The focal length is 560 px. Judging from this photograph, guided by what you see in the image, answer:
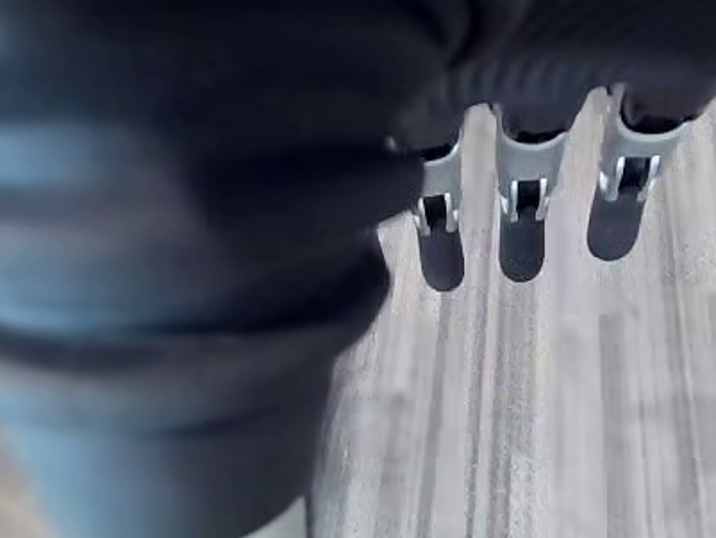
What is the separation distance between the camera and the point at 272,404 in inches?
2.75

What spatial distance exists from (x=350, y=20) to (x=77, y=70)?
2.5 cm

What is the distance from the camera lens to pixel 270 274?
0.064 metres

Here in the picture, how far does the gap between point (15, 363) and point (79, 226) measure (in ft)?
0.060

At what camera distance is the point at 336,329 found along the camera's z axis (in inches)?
2.79

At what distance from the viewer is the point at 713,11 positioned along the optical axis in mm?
73

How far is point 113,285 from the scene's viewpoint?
0.061 m

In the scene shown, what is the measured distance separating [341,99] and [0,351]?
46mm

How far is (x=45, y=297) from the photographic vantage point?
0.203 feet

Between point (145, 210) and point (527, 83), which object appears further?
point (527, 83)

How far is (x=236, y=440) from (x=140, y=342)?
0.055 ft

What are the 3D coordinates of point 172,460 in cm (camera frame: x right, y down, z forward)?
(-2.2, 2.3, 6.8)

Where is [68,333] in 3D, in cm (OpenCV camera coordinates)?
(-3.2, 0.7, 6.5)

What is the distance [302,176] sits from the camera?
0.063m

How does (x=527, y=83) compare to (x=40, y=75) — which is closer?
(x=40, y=75)

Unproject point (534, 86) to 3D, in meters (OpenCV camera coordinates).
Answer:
(0.025, -0.025, 0.082)

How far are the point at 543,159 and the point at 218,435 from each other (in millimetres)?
110

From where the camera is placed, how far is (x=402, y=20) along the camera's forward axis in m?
0.062

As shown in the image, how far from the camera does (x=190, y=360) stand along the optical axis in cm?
6.4
